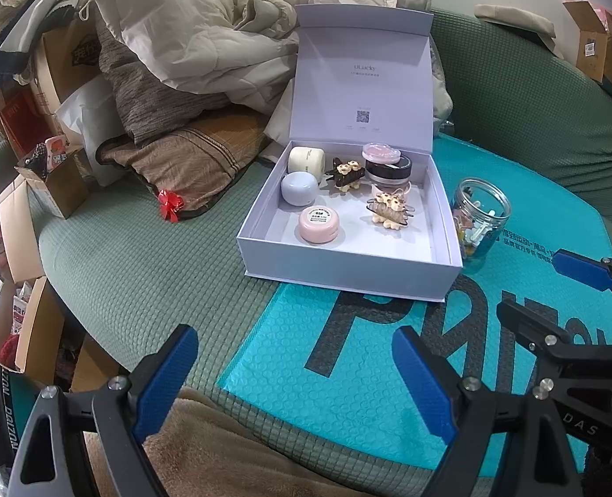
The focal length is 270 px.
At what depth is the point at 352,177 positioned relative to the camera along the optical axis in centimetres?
37.2

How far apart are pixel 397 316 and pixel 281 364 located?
0.128m

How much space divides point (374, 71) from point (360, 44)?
5.6cm

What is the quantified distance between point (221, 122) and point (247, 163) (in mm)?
93

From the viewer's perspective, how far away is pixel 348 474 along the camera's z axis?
17.6 cm

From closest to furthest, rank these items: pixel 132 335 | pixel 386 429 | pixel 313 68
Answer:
pixel 386 429 → pixel 132 335 → pixel 313 68

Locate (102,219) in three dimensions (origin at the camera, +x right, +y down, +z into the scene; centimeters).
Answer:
(-38.2, -5.7, 40.2)

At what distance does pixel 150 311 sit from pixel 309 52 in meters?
0.448

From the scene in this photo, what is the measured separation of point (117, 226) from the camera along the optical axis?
38.2 cm

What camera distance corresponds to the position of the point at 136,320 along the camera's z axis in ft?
0.898

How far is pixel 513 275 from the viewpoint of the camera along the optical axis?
0.952ft

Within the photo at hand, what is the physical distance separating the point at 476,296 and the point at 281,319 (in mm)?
232

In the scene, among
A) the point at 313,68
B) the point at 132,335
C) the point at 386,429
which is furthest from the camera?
the point at 313,68

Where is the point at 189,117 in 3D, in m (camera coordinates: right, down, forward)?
(-0.201, -0.231, 0.401)

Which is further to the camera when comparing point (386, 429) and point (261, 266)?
point (261, 266)

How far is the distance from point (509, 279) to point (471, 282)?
69 mm

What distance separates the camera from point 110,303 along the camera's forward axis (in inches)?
11.40

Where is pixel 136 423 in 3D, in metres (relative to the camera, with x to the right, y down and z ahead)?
(-0.051, 0.053, 0.057)

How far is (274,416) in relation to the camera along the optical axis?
206mm

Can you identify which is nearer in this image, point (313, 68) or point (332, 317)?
point (332, 317)

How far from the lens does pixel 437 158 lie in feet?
1.538

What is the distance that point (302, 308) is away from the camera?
27.7cm
